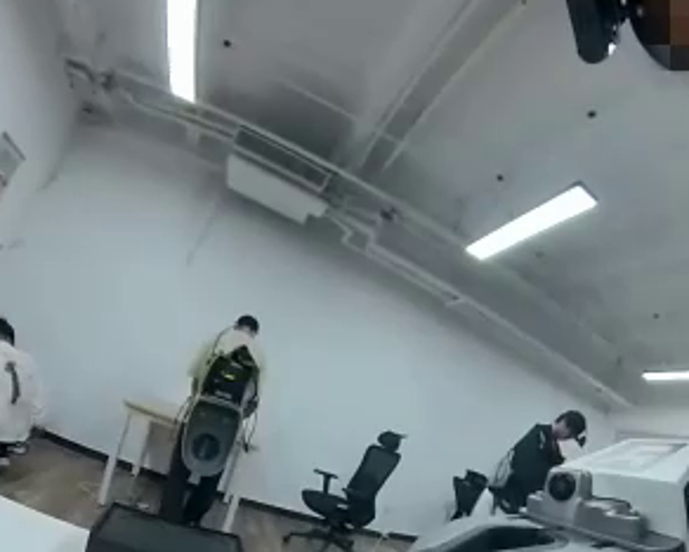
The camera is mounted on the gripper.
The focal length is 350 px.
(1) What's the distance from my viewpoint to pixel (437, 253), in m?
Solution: 4.092 metres
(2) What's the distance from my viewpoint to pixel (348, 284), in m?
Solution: 3.889 metres
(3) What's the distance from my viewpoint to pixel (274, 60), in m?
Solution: 2.860 metres
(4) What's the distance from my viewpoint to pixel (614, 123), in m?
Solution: 2.219 metres
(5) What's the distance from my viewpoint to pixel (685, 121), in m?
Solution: 1.856 metres
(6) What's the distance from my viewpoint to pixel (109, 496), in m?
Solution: 2.057 metres
